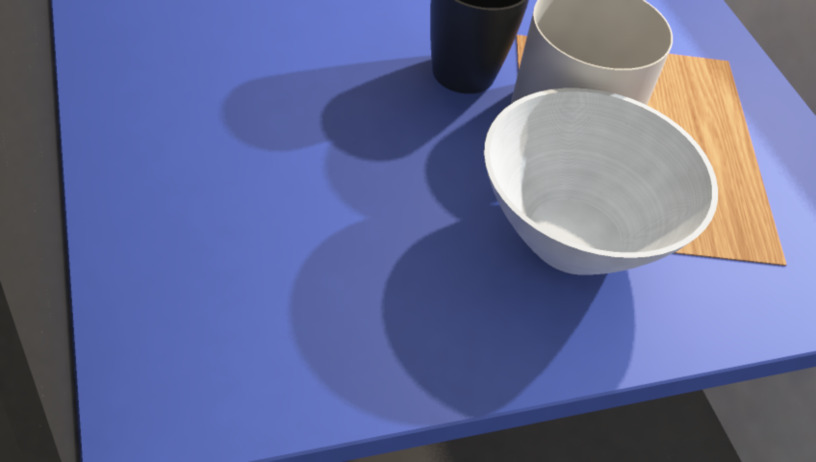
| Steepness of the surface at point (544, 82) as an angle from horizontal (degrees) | 90 |
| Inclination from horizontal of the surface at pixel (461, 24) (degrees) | 86 |
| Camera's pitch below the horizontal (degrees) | 48 |
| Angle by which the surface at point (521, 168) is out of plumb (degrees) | 33 |
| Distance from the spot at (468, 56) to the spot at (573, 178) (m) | 0.166 |
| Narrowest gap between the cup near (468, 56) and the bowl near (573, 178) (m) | 0.096 |
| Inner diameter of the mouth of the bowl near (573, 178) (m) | 0.191 |
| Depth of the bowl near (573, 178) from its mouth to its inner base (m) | 0.089 |
